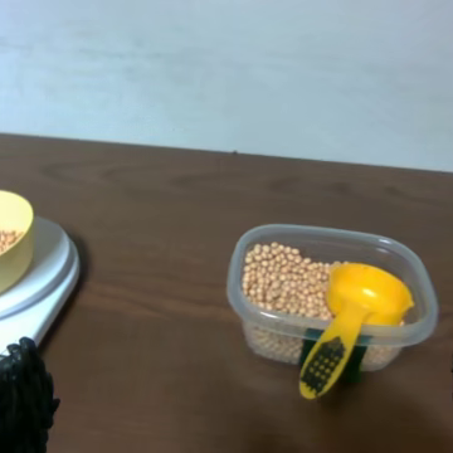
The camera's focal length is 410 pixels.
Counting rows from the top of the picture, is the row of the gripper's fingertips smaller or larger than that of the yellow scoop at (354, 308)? larger
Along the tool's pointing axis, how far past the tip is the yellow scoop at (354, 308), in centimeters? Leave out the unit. 17.1
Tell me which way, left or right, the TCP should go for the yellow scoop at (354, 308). right
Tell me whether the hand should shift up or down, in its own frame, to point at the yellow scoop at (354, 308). down
